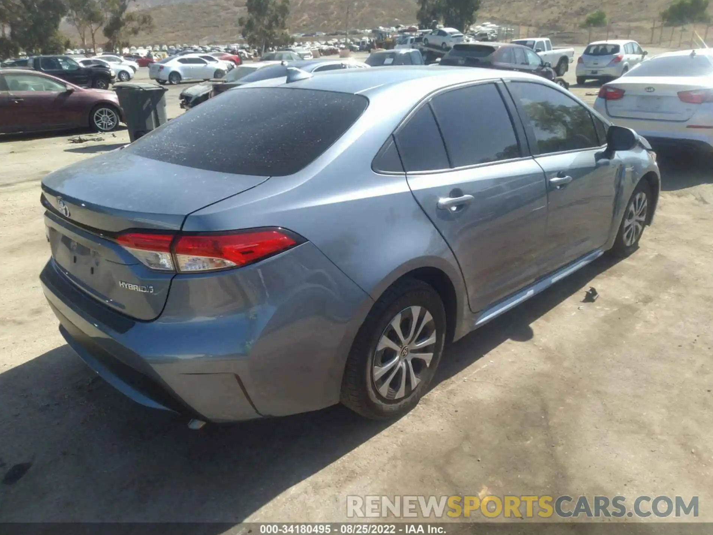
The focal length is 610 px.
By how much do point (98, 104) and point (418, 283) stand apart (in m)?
11.6

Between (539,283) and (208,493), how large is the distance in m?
2.41

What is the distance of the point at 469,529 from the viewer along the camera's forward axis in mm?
2512

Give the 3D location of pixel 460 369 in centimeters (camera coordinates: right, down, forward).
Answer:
(62, 61, 364)

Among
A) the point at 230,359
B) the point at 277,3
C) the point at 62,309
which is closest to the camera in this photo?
the point at 230,359

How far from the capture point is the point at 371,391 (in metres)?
2.87

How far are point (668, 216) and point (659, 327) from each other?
286 centimetres

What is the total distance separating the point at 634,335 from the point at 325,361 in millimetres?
2464

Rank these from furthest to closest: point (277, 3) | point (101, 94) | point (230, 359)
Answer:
1. point (277, 3)
2. point (101, 94)
3. point (230, 359)

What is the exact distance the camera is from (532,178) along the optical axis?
11.9 ft

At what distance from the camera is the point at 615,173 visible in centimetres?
454

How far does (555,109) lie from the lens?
13.6ft

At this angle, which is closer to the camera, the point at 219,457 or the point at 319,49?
the point at 219,457

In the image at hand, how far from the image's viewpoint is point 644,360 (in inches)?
147

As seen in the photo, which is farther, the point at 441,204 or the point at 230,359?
the point at 441,204

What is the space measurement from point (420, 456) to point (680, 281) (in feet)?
10.3

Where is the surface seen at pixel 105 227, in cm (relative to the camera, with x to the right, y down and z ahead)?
(-102, -16, 248)

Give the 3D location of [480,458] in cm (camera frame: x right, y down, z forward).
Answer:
(59, 91, 289)

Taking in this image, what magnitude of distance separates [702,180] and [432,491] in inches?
279

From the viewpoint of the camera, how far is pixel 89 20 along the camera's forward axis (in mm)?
54152

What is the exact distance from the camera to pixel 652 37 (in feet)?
192

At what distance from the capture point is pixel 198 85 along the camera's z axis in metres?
15.9
